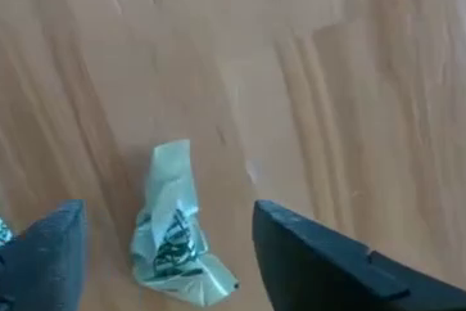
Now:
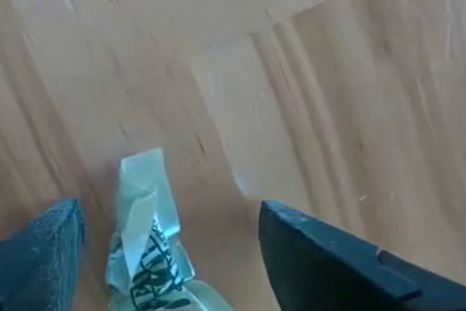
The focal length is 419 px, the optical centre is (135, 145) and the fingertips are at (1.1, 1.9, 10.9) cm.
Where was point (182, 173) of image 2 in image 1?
[203, 161]
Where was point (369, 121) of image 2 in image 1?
[367, 132]
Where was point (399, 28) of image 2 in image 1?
[402, 52]
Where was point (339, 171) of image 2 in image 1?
[337, 171]
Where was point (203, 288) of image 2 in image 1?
[213, 261]
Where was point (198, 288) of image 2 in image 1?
[209, 261]
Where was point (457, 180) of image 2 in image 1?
[434, 184]
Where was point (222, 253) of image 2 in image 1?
[231, 231]
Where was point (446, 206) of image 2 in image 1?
[423, 204]
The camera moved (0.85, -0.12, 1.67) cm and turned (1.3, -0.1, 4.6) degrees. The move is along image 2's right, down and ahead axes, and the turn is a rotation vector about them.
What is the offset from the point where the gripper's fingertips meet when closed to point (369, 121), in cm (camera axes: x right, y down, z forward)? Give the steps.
Match in image 1: (367, 132)
Lens distortion: small
Without the rotation = (367, 132) rotated by (-1.3, 0.1, -4.6) degrees = (366, 123)
Shift in x = 366 - 369 = -3 px, too small to triangulate
Depth by eye: about 9.5 cm
Right of the camera = (x - centre x) * depth / focal length = (369 - 135) * 9.5 / 419 = 5.3 cm
Down from the camera = (y - centre y) * depth / focal length = (121 - 145) * 9.5 / 419 = -0.5 cm
From the fingertips = (right, down, depth) - fingertips = (5.3, -0.5, 9.5) - (1.1, 1.9, 10.9) = (4.2, -2.4, -1.4) cm
Between the fingers? no
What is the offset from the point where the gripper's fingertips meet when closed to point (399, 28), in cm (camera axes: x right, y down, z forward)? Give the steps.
Match in image 1: (402, 52)
Lens distortion: small
Without the rotation = (402, 52) rotated by (-1.3, 0.1, -4.6) degrees = (394, 41)
Shift in y = 41 - 28 = 13 px
Pixels from centre = 41 - 145 = -104 px
Depth = (focal length * move down - pixels from centre * move ahead) / shift = (419 * (-0.12) - (-104) * 1.67) / 13 = (-50.28 - (-173.68)) / 13 = 123.4 / 13 = 9.5 cm
Right of the camera = (x - centre x) * depth / focal length = (399 - 135) * 9.5 / 419 = 6.0 cm
Down from the camera = (y - centre y) * depth / focal length = (28 - 145) * 9.5 / 419 = -2.7 cm
From the fingertips = (right, down, depth) - fingertips = (6.0, -2.7, 9.5) - (1.1, 1.9, 10.9) = (4.9, -4.6, -1.4) cm
Between the fingers? no
